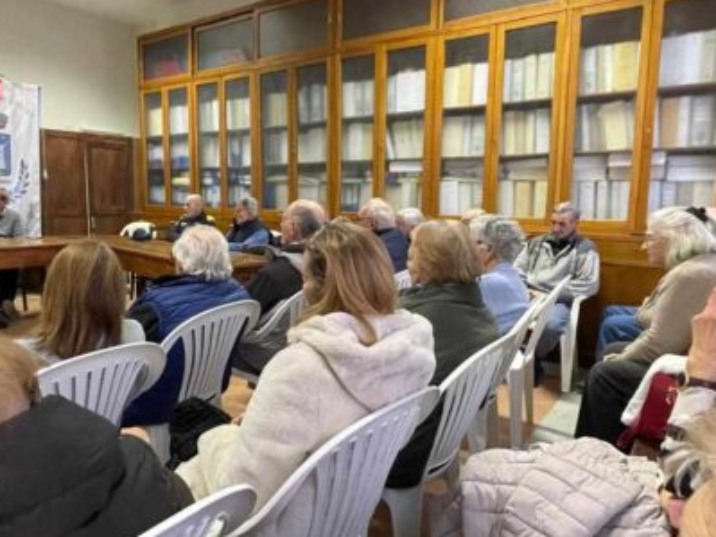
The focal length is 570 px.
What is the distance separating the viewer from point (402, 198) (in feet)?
14.5

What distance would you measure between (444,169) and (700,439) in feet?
12.5

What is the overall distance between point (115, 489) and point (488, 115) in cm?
357

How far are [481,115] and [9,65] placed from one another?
479 centimetres

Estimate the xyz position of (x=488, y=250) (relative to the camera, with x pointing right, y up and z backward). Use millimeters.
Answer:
(595, 84, -2668)

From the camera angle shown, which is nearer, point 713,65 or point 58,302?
point 58,302

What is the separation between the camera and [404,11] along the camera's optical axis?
162 inches

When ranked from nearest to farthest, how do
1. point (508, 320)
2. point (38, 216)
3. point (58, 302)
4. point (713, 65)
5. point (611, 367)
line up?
point (58, 302) → point (611, 367) → point (508, 320) → point (713, 65) → point (38, 216)

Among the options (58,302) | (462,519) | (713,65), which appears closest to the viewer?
(462,519)

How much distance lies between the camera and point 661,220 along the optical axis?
2382 millimetres

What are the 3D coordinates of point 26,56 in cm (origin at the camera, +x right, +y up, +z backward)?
(-348, 222, -562)

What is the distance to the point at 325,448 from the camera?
98 cm

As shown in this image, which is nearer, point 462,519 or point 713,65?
point 462,519

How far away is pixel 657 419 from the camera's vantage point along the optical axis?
143 centimetres

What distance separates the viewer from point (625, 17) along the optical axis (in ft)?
11.1

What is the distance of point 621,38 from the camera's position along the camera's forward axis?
11.2 ft

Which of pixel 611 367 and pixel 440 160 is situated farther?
pixel 440 160

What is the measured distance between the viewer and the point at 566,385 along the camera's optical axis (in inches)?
125

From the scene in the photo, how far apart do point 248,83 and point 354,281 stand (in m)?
4.25

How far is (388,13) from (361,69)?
0.44 meters

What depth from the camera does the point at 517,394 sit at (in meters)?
2.33

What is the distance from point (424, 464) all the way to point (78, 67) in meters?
6.29

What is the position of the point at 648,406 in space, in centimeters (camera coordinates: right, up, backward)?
(71, -34, -146)
